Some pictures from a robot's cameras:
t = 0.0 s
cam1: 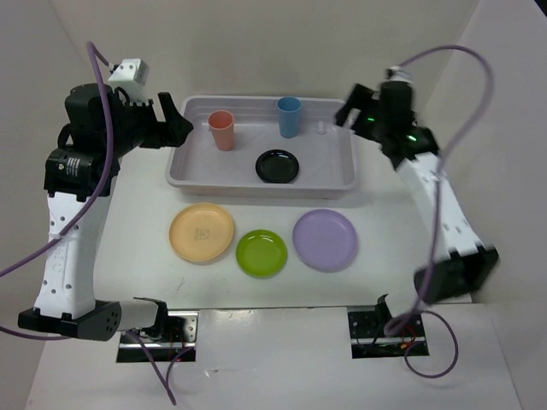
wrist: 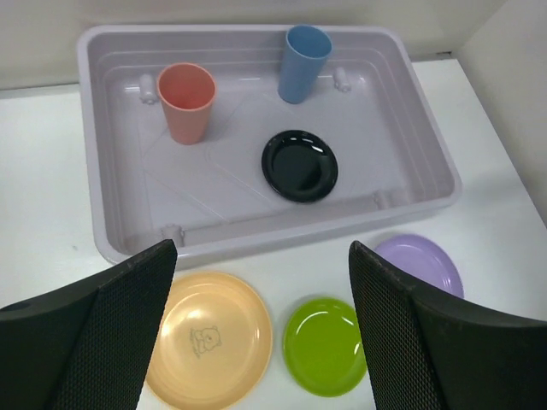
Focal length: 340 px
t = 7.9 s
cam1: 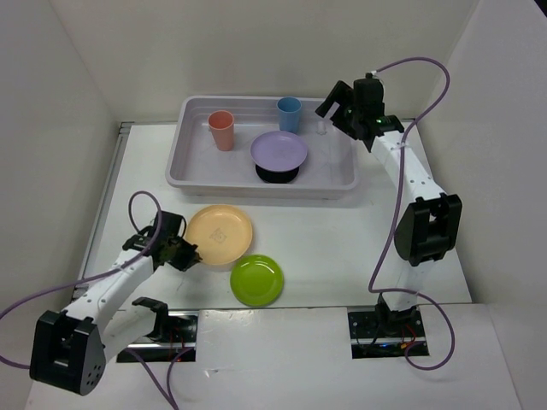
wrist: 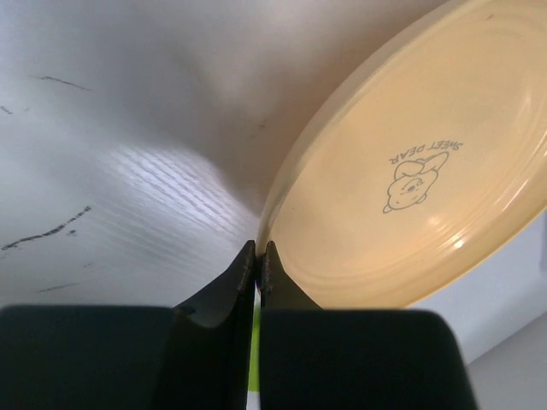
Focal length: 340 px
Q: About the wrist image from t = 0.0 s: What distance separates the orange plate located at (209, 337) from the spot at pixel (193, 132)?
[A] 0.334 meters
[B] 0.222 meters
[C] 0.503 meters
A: A
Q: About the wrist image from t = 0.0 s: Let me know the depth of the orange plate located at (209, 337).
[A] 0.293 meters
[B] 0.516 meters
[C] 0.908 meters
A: B
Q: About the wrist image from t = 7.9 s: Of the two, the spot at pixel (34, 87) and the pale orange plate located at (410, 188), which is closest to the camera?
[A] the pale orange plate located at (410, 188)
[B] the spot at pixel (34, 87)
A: B
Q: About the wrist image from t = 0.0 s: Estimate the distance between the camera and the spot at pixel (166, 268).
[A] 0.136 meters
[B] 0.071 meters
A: A
